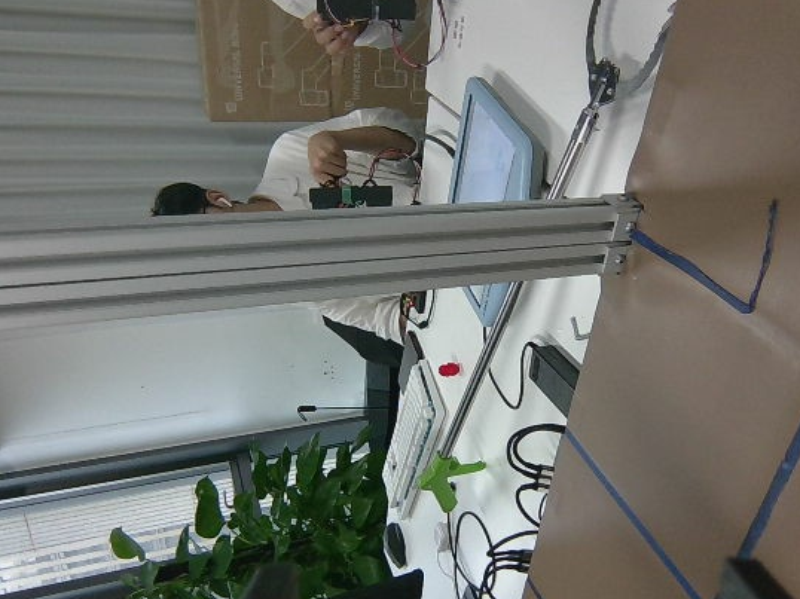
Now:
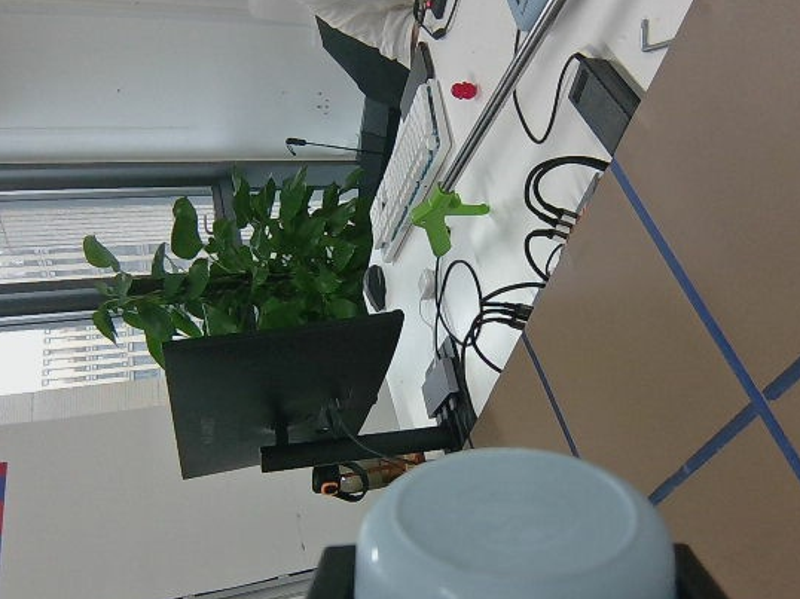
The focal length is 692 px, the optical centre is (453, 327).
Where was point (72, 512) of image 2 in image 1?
out of view
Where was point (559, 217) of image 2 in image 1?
[539, 472]
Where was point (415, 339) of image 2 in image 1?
[438, 592]
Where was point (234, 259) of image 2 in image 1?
[255, 531]
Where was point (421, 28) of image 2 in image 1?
[408, 321]
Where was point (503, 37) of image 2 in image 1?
[473, 330]
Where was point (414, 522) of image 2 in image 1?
out of view
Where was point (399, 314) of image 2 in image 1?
[419, 574]
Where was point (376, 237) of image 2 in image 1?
[391, 496]
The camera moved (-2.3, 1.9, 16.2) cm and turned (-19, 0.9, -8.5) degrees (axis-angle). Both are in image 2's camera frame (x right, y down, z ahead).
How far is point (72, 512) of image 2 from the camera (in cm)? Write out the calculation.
Match in image 1: out of view, so can't triangulate
Estimated depth: about 224.6 cm
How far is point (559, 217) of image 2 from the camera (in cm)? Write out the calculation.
Match in image 1: (539, 472)
Lens distortion: small
With the camera's turn undone = (539, 472) rotated by (19, -0.9, 8.5) degrees = (522, 251)
Shift in x = 522 - 559 = -37 px
Pixels from centre = 522 - 453 = 69 px
Depth = (focal length * move right - pixels from centre * move ahead) / shift = (692 * (-2.3) - 69 * 16.2) / (-37) = (-1591.6 - 1117.8) / (-37) = -2709.4 / (-37) = 73.2 cm
